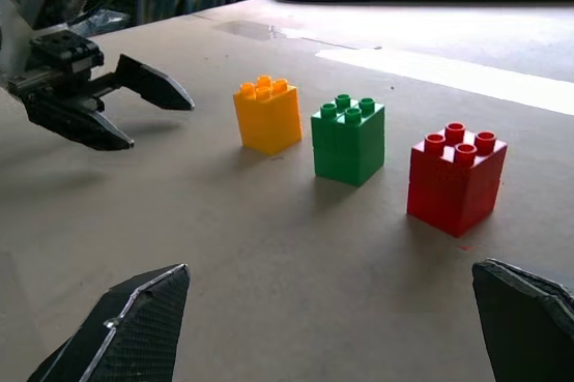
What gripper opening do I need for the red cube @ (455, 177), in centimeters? 4.4 centimeters
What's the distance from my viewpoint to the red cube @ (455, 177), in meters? 0.182 meters
